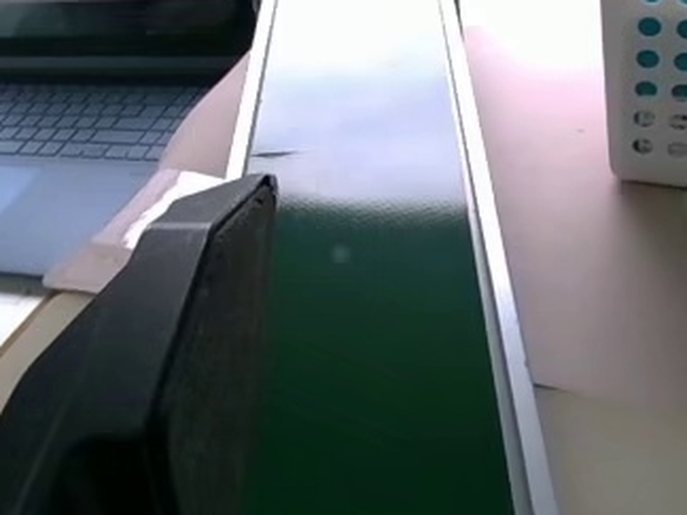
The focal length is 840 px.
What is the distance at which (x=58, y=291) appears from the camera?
37.4 centimetres

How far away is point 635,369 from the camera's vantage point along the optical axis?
0.286 metres

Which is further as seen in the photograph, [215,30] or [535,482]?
[215,30]

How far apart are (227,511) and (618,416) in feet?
0.718

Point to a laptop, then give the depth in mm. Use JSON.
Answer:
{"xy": [37, 11], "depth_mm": 684}

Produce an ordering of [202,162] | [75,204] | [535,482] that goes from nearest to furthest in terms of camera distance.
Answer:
1. [535,482]
2. [202,162]
3. [75,204]

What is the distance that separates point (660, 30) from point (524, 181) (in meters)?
0.094

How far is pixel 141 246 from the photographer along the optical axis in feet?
0.265

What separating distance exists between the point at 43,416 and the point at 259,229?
35mm

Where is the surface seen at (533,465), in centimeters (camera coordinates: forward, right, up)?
(21.5, 4.8, -5.2)

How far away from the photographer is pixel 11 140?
2.103 ft

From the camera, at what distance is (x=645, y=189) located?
1.190 ft

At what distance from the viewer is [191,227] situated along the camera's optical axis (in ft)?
0.270

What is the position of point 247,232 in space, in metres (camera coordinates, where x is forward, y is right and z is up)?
(0.090, -0.010, 0.003)

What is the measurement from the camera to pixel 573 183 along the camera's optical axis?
14.65 inches

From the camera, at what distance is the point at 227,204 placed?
0.088 metres

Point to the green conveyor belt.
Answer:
(357,287)

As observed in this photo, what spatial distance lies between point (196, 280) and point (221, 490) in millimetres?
19

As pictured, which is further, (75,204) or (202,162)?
(75,204)
